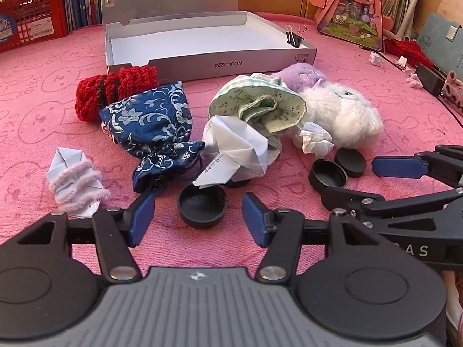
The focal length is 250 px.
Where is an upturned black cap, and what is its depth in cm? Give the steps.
Position in the image: (203, 204)
Opposite edges: (177, 205), (226, 207)
Apparent span = √((226 - 177)² + (207 - 205)²) = 49 px
Real span ≈ 3.3 cm
Distance = focal length × real span / apparent span = 250 × 3.3 / 49 = 16.8 cm
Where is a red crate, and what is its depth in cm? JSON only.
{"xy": [9, 24], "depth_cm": 44.6}
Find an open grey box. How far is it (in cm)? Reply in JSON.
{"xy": [199, 43], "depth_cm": 41.2}
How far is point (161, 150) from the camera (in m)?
0.18
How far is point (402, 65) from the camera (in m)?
0.42
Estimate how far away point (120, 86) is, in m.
0.22
